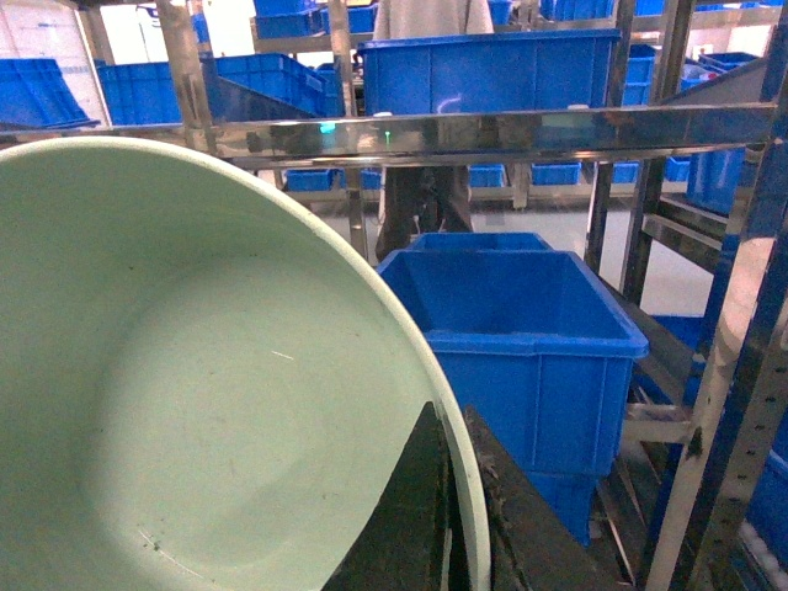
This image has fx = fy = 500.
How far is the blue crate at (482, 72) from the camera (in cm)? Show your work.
Physical span ~ 43.9 cm
Opposite edges: (365, 79), (607, 66)
Apparent span = sqrt((607 - 365)**2 + (79 - 66)**2) = 242 px
Distance = focal length * physical span / apparent span = 500 * 43.9 / 242 = 90.7 cm
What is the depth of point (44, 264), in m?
0.101
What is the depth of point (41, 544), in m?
0.114
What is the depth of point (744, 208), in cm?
56.9
